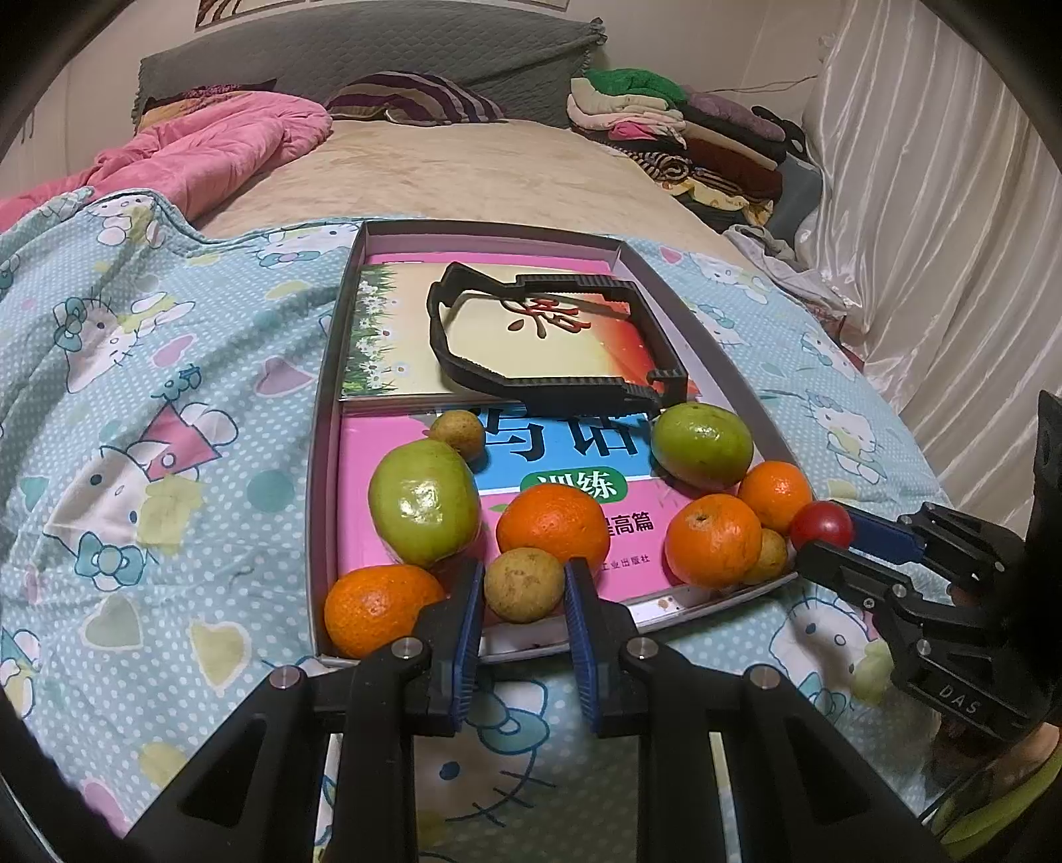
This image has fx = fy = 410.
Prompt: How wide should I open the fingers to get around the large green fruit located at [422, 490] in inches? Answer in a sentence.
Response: In reality, the large green fruit located at [422, 490] is 1.4 inches wide.

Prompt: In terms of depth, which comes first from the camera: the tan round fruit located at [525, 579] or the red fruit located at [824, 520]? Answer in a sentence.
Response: For the tan round fruit located at [525, 579] versus the red fruit located at [824, 520], closer to the camera is the tan round fruit.

